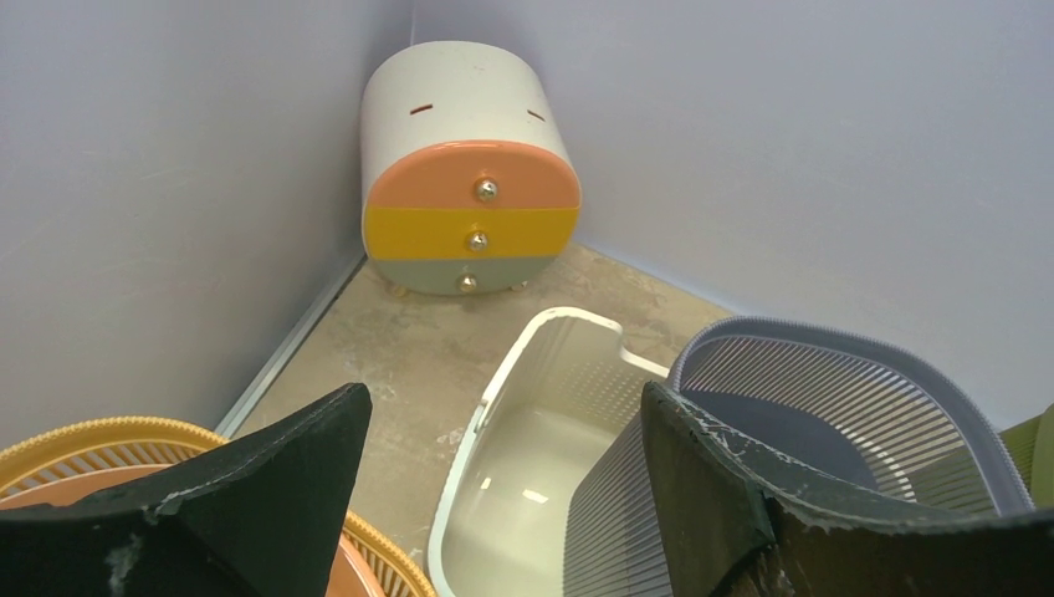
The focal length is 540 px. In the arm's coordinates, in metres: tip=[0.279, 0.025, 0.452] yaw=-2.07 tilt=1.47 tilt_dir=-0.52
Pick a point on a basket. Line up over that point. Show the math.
Basket: pixel (122, 442)
Where the gripper would land: (431, 557)
Offset right in the image ≈ -0.158 m
Offset up in the image ≈ 0.026 m
Image right, in the arm's axes = (cos(yaw), sin(yaw)) = (cos(-2.07), sin(-2.07)) = (-0.479, -0.878)
Image up, in the arm's axes = (-sin(yaw), cos(yaw)) = (0.878, -0.479)
Move = offset right × image right + offset up × image up = -0.158 × (-0.479, -0.878) + 0.026 × (0.878, -0.479) = (0.099, 0.126) m
Target = tip + move = (0.279, 0.025) + (0.099, 0.126) = (0.378, 0.151) m
Distance to move = √(0.099² + 0.126²) = 0.160 m
Lined up before moving (within 0.02 m)? 0.160 ≥ 0.02, so no
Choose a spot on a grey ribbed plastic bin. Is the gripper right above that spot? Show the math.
Grey ribbed plastic bin: pixel (822, 391)
Where the gripper would land: (431, 557)
Offset right in the image ≈ 0.288 m
Offset up in the image ≈ 0.124 m
Image right, in the arm's axes = (cos(yaw), sin(yaw)) = (cos(-2.07), sin(-2.07)) = (-0.479, -0.878)
Image up, in the arm's axes = (-sin(yaw), cos(yaw)) = (0.878, -0.479)
Move = offset right × image right + offset up × image up = 0.288 × (-0.479, -0.878) + 0.124 × (0.878, -0.479) = (-0.029, -0.312) m
Target = tip + move = (0.279, 0.025) + (-0.029, -0.312) = (0.250, -0.287) m
Distance to move = √((-0.029)² + (-0.312)²) = 0.313 m
Lined up (within 0.02 m)? 0.313 ≥ 0.02, so no
